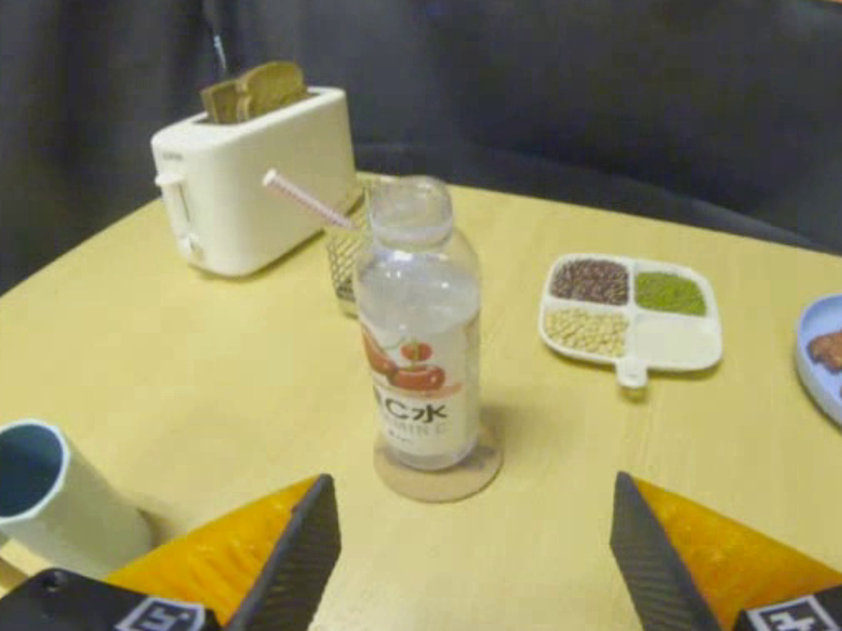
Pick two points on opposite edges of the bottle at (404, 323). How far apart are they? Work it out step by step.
True span: about 5.8 cm
Edges: (358, 323), (479, 323)
Span in the image = 479 - 358 = 121 px
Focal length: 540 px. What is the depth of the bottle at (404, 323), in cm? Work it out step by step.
Distance from the camera = focal length * true span / span in the image = 540 * 5.8 / 121 = 25.9 cm
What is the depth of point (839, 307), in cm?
43.9
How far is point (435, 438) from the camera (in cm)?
30.3
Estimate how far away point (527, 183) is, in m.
0.831
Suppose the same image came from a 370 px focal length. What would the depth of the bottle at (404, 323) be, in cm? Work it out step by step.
Distance from the camera = focal length * true span / span in the image = 370 * 5.8 / 121 = 17.7 cm
